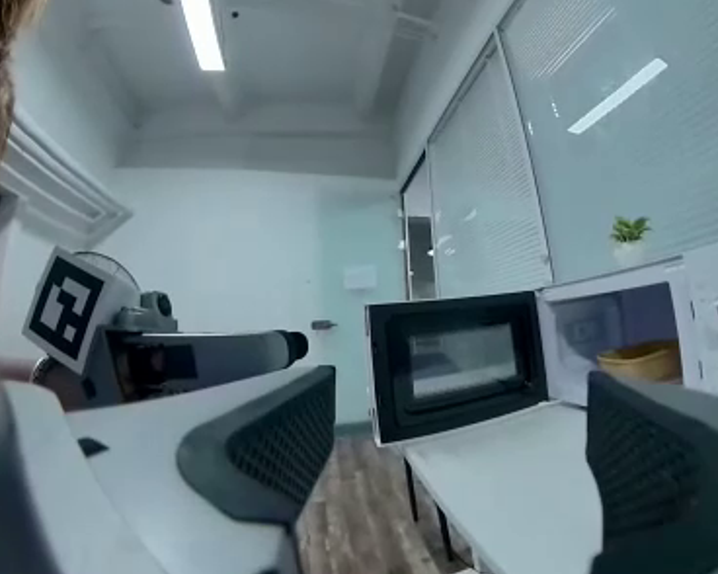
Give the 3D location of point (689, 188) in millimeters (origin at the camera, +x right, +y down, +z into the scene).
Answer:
(684, -182, 341)

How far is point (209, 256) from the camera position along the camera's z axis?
275.6 centimetres

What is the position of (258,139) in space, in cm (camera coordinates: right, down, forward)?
(-114.3, -150.0, 296.4)

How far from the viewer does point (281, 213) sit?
9.364ft

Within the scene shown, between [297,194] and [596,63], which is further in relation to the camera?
[297,194]

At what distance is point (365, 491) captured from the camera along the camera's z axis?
1.690m

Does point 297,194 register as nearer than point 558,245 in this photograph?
No

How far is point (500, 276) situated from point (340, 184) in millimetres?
2184

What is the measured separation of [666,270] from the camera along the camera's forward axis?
0.817 feet

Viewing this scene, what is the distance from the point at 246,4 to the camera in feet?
5.809

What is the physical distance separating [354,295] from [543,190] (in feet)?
6.835

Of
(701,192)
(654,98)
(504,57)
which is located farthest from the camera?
(504,57)

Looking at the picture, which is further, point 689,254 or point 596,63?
point 596,63

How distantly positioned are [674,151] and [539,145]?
1.732 feet

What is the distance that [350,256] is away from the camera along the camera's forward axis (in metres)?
2.821

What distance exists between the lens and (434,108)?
1839mm

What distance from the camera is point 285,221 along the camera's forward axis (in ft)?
9.328

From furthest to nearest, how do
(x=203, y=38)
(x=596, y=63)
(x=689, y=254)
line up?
(x=203, y=38), (x=596, y=63), (x=689, y=254)

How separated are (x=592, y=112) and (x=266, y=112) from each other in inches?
130.86

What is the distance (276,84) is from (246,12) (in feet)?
2.978

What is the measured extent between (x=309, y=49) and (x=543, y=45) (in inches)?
93.04

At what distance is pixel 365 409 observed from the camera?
2.649 meters

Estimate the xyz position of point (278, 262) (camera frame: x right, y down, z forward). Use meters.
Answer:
(-0.743, -0.209, 2.781)
